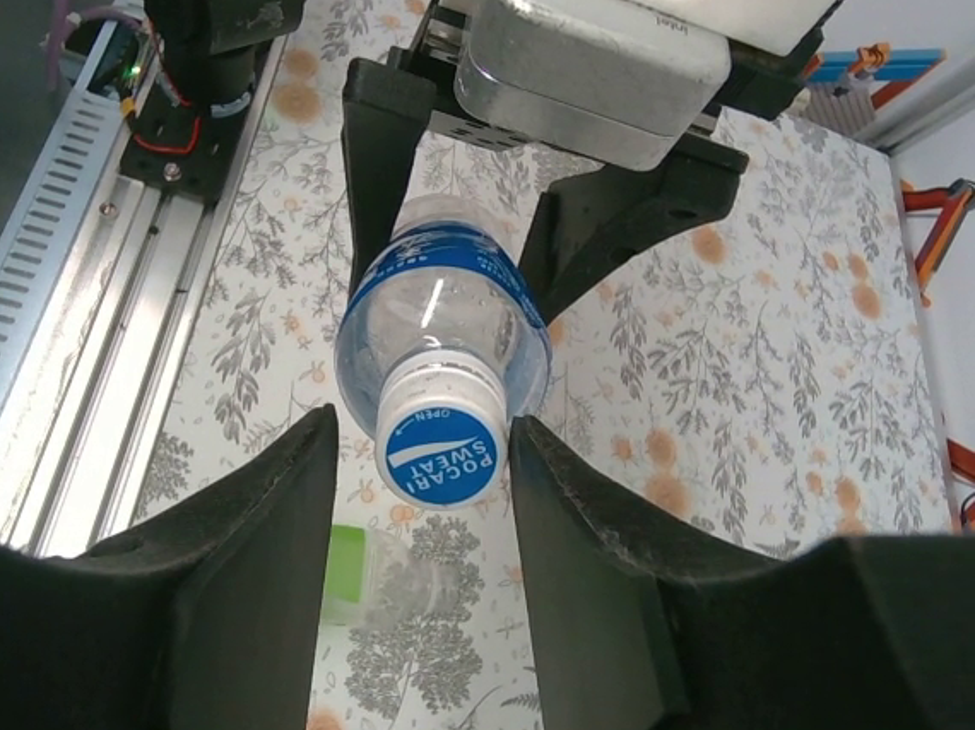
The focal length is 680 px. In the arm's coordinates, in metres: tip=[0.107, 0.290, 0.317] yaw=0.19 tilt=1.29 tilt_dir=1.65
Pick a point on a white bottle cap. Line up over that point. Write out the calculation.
White bottle cap: at (440, 447)
Where the gripper would land: (423, 429)
Offset right in the picture ≈ 0.003 m
Offset up in the picture ≈ -0.006 m
Picture right, in the arm's axes = (cos(yaw), sin(yaw)) = (cos(0.19), sin(0.19)) = (0.982, 0.189)
Picture up, in the arm's axes = (-sin(yaw), cos(yaw)) = (-0.189, 0.982)
Move = offset right × picture right + offset up × picture up = 0.003 × (0.982, 0.189) + (-0.006) × (-0.189, 0.982) = (0.004, -0.005) m
New position = tip + move = (0.107, 0.290) + (0.004, -0.005) = (0.111, 0.285) m
Length of the move = √(0.004² + (-0.005)²) = 0.006 m
Lined up before moving (within 0.02 m)? 0.006 < 0.02, so yes
